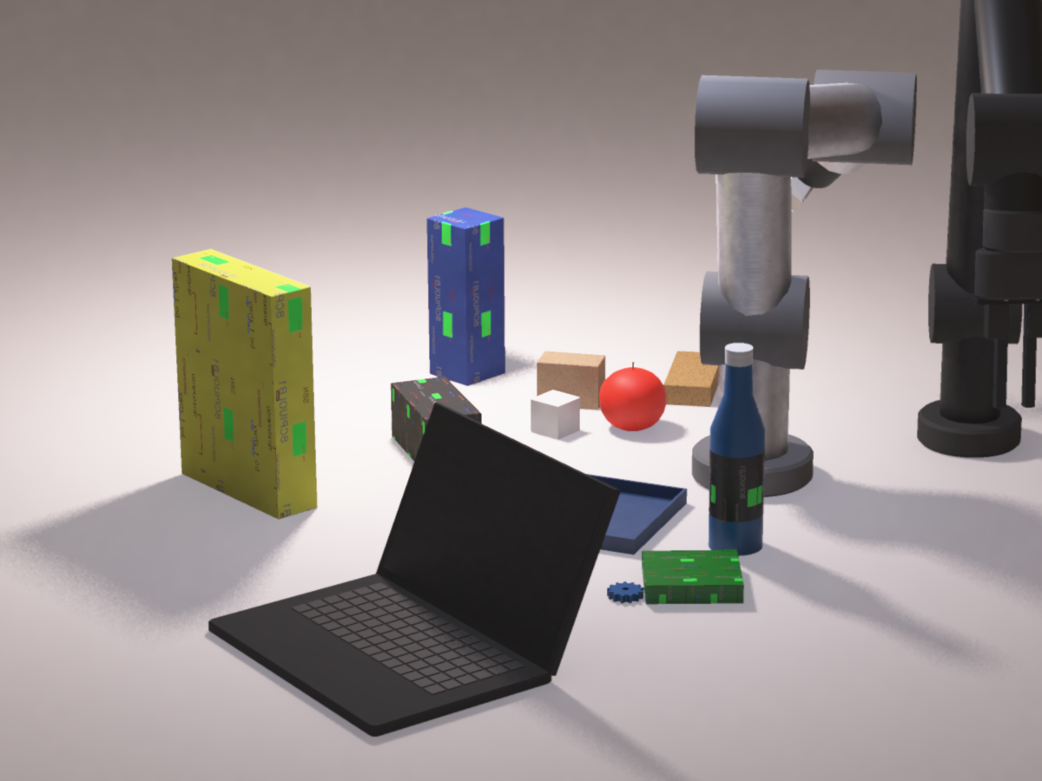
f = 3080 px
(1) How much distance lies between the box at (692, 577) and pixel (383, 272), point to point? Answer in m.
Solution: ~1.22 m
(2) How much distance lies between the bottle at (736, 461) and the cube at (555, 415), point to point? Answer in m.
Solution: ~0.43 m
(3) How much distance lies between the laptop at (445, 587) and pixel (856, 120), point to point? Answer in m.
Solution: ~0.76 m
